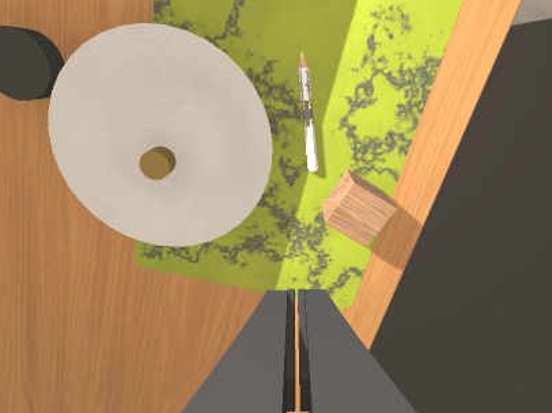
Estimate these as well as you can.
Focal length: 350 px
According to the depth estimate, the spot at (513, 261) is 49.2 inches from the camera.
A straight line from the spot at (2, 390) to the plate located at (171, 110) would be 18.4 inches long.
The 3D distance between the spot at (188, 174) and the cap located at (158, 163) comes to 1.3 inches.
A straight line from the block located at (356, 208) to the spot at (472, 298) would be 49.1 inches long.
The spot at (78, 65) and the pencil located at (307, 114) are 8.1 inches apart.
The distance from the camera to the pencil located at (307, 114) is 12.9 inches.
